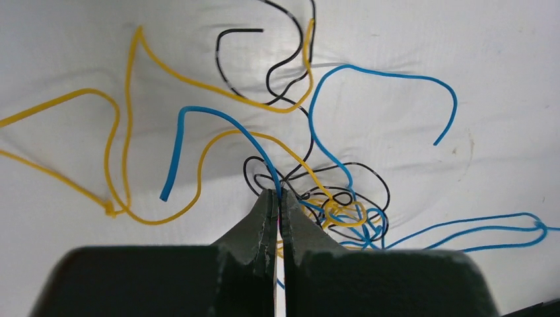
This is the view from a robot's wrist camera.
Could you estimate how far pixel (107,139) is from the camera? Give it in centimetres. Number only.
14.4

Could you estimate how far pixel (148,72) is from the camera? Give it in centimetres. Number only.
13.7

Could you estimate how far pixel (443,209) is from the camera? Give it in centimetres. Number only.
23.4

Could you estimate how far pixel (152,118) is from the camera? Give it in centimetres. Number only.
14.6

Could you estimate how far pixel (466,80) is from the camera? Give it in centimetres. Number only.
19.1

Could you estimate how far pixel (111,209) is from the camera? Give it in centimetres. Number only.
15.8

